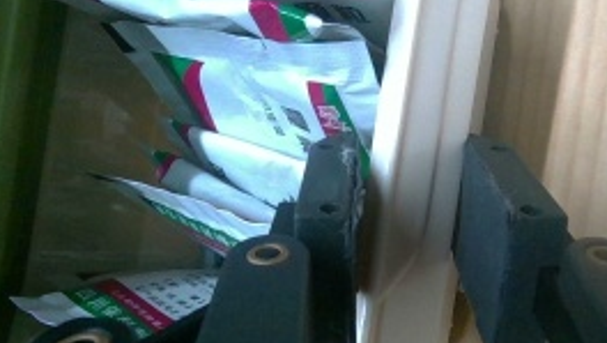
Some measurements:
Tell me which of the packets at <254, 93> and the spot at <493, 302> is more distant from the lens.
the packets at <254, 93>
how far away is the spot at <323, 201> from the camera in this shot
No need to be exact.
8 cm
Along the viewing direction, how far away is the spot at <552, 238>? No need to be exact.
7 cm
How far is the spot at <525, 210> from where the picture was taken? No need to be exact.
7 cm
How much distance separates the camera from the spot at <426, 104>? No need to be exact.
9 cm
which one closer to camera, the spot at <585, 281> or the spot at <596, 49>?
the spot at <585, 281>
